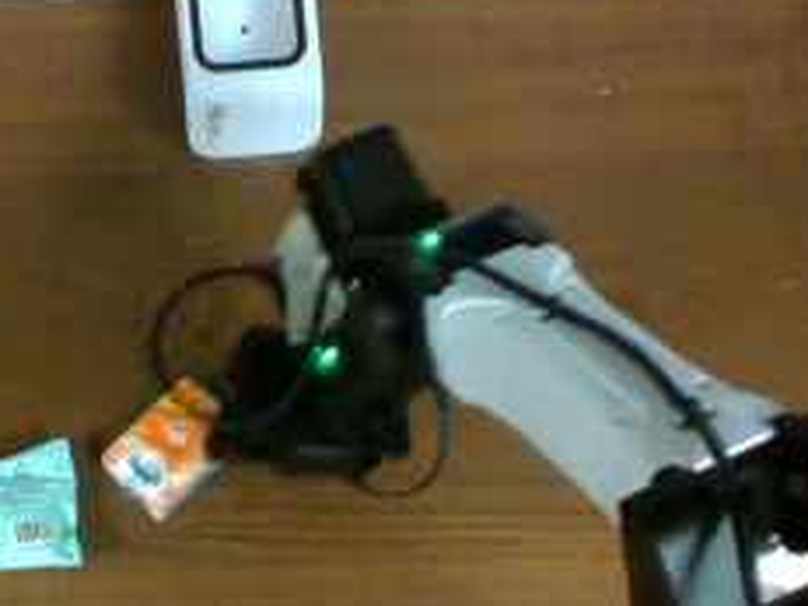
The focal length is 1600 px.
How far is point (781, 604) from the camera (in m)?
0.57
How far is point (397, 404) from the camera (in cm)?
83.1
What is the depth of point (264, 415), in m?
0.84
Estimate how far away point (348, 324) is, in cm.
83.1
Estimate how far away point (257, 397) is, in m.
0.84
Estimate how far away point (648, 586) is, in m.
0.55
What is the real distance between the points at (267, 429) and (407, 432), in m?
0.09
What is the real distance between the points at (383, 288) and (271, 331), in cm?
15.3
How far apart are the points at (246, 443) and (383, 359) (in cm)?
14.2
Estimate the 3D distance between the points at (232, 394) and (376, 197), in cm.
17.2
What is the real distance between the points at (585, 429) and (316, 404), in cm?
25.3
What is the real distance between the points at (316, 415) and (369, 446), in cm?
4.1
